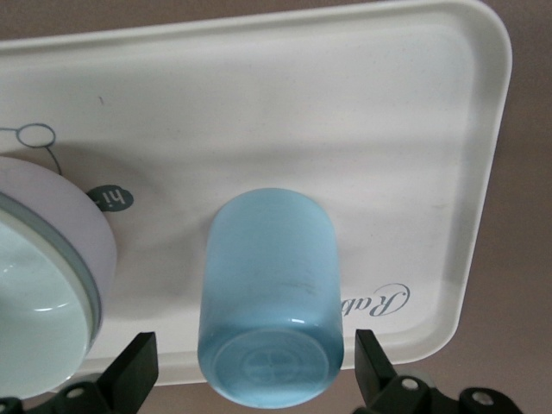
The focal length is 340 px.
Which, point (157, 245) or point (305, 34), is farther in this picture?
point (157, 245)

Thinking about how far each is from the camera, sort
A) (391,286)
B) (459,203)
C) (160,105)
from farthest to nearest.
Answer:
(391,286), (459,203), (160,105)

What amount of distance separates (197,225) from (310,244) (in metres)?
0.073

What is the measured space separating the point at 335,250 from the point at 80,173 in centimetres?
13.9

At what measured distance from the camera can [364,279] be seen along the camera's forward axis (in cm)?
21.0

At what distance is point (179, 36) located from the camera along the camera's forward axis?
0.478 ft

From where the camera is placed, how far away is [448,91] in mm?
158

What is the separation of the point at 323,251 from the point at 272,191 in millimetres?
44

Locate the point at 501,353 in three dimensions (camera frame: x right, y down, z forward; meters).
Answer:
(0.167, 0.107, 0.248)

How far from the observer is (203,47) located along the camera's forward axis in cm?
14.8

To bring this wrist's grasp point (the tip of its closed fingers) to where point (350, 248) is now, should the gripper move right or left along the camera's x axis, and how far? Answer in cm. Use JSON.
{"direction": "right", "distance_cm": 5.3}

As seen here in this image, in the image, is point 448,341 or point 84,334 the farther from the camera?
point 448,341

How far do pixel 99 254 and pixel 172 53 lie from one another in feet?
0.322

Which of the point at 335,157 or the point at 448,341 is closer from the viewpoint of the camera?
the point at 335,157

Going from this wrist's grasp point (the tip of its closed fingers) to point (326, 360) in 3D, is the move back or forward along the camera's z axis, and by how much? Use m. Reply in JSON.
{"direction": "back", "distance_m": 0.043}

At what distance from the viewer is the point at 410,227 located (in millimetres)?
193

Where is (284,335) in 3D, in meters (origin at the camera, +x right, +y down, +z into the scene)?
(0.002, 0.043, 0.115)

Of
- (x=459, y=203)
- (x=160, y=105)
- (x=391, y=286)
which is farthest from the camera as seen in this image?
(x=391, y=286)

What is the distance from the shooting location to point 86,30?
0.473 ft

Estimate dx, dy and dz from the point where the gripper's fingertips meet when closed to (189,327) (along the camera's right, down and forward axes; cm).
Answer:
(-5.0, 1.6, 6.0)

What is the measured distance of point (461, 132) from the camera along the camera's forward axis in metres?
0.167

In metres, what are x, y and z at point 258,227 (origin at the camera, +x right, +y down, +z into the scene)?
(-0.009, 0.008, 0.153)

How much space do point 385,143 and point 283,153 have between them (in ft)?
0.172

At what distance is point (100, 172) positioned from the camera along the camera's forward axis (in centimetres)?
17.3

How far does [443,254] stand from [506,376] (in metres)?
0.142

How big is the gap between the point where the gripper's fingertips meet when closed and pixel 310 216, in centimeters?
6.5

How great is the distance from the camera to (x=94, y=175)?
17.3cm
